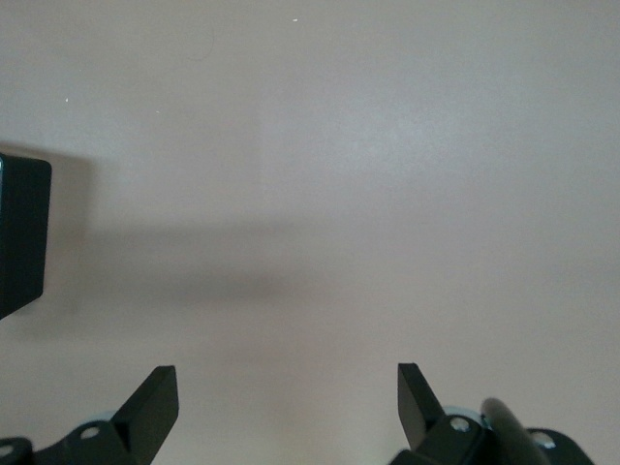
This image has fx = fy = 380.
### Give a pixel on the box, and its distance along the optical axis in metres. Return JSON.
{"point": [22, 233], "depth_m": 0.52}

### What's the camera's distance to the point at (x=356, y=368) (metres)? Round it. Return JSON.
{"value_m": 0.61}

